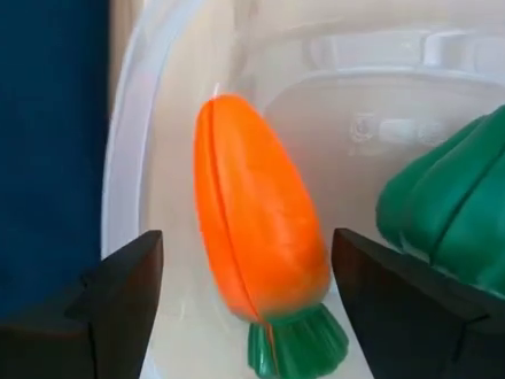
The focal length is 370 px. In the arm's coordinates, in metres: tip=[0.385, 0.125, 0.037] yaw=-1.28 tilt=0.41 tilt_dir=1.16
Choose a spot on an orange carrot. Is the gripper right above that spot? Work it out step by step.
Orange carrot: at (256, 213)
Where the gripper would land: (246, 243)
Gap right in the image ≈ 0.004 m
Gap up in the image ≈ 0.011 m
Image right, in the arm's axes = (cos(yaw), sin(yaw)) = (cos(-1.28), sin(-1.28)) = (0.287, -0.958)
Image up, in the arm's axes = (-sin(yaw), cos(yaw)) = (0.958, 0.287)
Move = gap right × image right + gap up × image up = 0.004 × (0.287, -0.958) + 0.011 × (0.958, 0.287) = (0.012, -0.001) m
New position = tip + move = (0.385, 0.125) + (0.012, -0.001) = (0.397, 0.124) m
Distance to move = √(0.012² + (-0.001)²) = 0.012 m
Lined up (within 0.02 m)? 0.012 < 0.02, so yes
